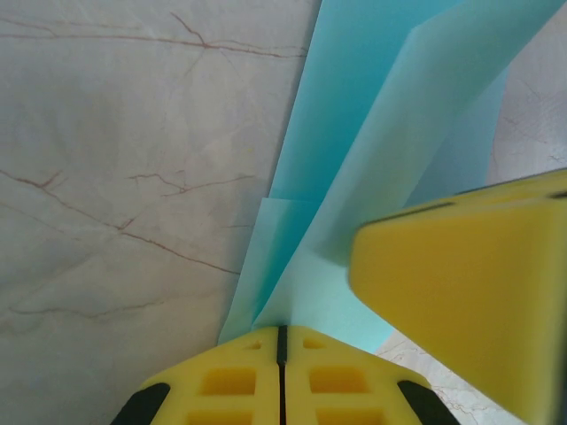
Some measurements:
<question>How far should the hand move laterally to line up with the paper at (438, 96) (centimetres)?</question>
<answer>right by 5.2 cm</answer>
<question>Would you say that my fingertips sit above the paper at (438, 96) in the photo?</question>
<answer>no</answer>
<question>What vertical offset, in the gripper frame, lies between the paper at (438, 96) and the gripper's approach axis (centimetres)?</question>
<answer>up by 5.7 cm</answer>
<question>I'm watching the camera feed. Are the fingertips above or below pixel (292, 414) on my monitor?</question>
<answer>above</answer>
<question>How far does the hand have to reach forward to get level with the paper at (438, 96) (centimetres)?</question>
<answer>5.0 cm</answer>
